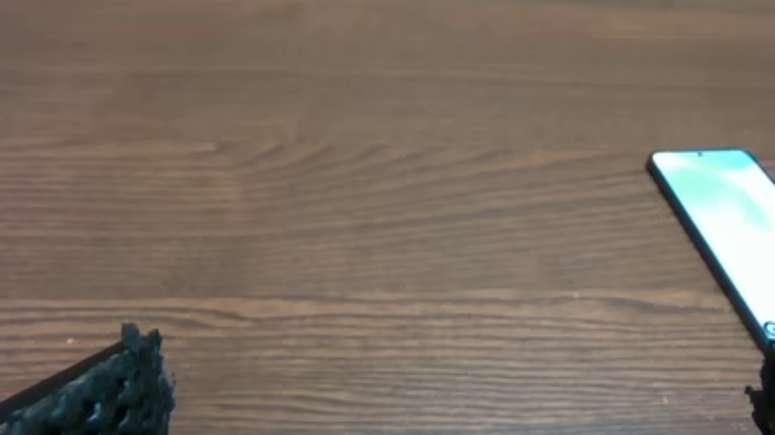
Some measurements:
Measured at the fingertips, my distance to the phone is 30.9 cm.
